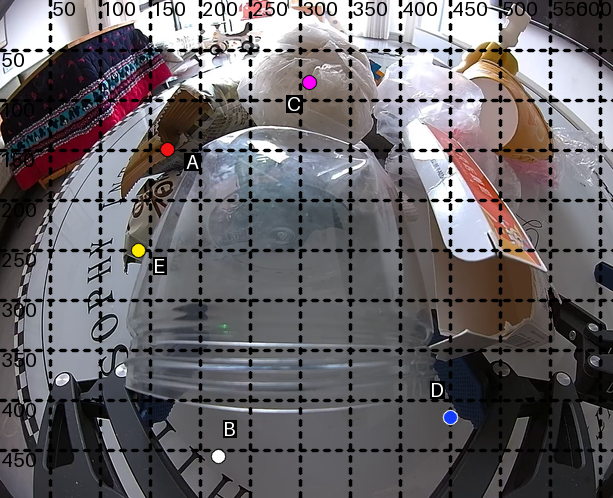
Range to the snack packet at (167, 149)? 93 mm.
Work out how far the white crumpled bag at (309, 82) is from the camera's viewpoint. 84 mm.
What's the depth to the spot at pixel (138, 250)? 95 mm.
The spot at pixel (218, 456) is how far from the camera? 76 mm.
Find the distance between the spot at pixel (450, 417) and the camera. 82 mm.
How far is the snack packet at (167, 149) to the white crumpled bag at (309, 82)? 65 mm.
